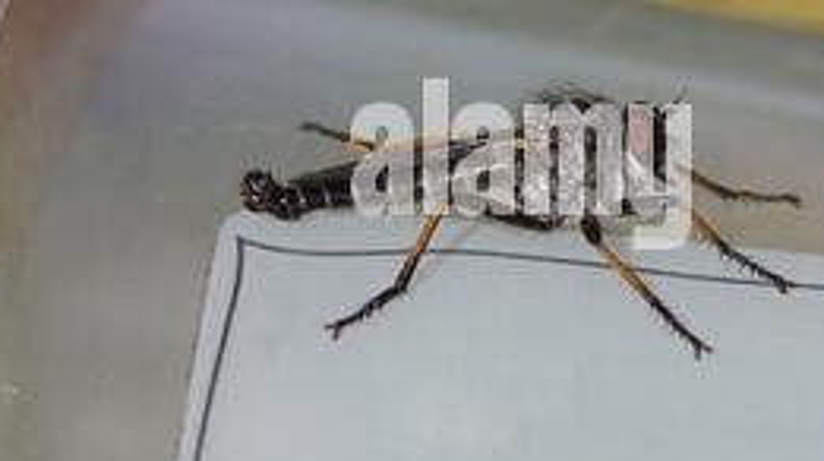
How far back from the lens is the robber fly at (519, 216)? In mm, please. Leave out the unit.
105
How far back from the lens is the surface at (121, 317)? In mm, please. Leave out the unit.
104
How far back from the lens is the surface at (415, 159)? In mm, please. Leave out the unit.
106
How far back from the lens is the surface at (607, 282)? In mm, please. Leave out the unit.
104
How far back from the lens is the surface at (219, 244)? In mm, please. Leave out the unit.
105
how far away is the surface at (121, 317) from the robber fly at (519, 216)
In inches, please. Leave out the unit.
0.5
